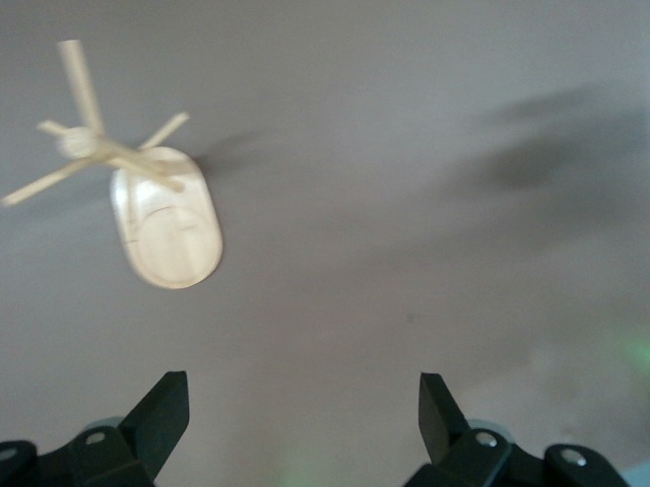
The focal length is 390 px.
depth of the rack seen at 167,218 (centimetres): 60.3
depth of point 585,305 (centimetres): 79.9
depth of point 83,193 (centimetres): 58.1
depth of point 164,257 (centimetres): 60.7
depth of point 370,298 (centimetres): 69.5
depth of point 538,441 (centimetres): 81.1
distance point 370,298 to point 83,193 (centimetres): 48.4
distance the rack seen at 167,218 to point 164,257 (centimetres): 6.0
